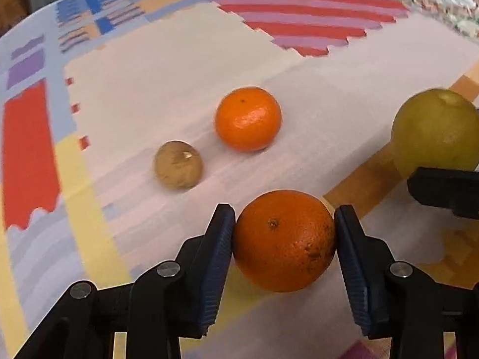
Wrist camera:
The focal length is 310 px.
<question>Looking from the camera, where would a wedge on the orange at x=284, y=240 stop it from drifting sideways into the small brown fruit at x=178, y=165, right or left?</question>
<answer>left</answer>
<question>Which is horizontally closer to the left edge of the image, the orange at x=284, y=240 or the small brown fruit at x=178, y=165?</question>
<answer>the small brown fruit</answer>
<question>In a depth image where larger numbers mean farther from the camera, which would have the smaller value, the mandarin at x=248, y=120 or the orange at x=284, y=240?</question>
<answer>the orange</answer>
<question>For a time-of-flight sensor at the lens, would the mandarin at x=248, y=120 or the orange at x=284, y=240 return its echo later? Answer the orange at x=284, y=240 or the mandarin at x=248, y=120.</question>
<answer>the mandarin</answer>
